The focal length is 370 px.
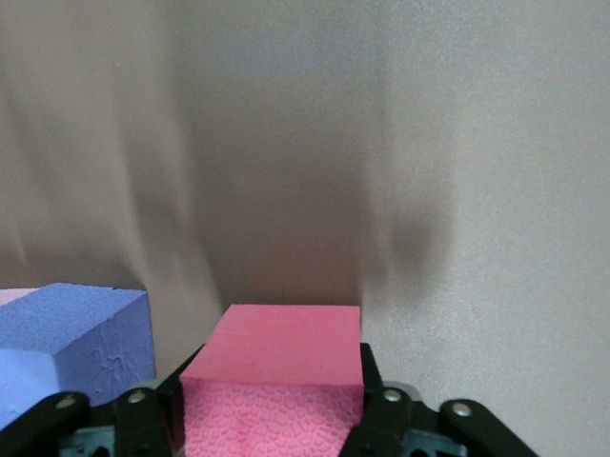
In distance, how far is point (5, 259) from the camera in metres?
0.20

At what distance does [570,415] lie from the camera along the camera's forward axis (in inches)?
6.50

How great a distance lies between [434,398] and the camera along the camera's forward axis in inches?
6.91

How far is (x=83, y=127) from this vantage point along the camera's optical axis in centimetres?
17.6

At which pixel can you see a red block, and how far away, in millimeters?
(276, 381), 119 millimeters

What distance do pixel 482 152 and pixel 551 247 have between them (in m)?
0.05

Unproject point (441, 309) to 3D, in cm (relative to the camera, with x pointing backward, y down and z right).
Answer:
(-16.5, 3.5, 6.0)

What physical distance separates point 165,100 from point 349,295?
0.399 feet

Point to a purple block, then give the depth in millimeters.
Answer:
[76,334], 150 millimeters

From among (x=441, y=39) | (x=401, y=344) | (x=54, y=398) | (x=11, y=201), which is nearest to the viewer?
(x=54, y=398)

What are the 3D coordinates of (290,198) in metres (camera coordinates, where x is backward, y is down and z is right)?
(-0.165, -0.015, -0.008)

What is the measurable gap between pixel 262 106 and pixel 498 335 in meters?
0.14

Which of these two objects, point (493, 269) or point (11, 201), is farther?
point (11, 201)

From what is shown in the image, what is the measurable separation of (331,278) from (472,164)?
0.08 m

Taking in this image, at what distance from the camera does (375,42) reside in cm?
14.4

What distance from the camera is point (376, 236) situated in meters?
0.16

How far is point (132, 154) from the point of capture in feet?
0.57

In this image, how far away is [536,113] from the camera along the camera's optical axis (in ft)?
0.46

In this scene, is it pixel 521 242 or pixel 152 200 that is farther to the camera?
pixel 152 200
